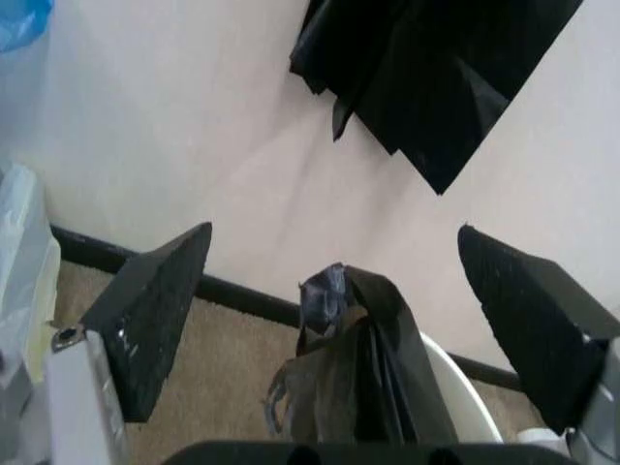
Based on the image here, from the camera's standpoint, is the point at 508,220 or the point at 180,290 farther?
the point at 508,220

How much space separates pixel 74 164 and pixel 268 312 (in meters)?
0.409

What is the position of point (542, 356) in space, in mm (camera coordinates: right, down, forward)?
(64, 25, 85)

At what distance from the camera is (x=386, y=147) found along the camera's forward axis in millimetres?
497

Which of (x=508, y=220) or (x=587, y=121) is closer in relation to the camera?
(x=587, y=121)

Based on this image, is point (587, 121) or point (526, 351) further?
point (587, 121)

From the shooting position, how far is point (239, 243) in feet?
1.970

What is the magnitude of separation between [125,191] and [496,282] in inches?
21.95

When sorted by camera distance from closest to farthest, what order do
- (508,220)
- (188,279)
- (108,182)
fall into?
(188,279) → (108,182) → (508,220)

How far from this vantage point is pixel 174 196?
0.532m

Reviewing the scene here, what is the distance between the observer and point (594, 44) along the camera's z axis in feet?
1.514

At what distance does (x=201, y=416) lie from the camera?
1.760 feet

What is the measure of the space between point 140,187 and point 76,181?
9.8 cm

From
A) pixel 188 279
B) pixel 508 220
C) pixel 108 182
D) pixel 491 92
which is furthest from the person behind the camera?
pixel 508 220

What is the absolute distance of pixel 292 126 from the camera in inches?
19.39

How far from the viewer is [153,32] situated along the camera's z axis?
1.328 ft

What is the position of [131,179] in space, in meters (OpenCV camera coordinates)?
(-0.289, -0.066, 0.509)

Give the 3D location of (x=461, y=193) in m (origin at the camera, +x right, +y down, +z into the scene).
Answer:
(0.287, -0.057, 0.586)

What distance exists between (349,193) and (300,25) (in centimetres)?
23.1

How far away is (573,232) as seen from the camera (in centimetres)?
66.6

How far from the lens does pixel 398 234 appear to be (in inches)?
24.70

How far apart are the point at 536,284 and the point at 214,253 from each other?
573 millimetres

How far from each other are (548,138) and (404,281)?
32.7 centimetres
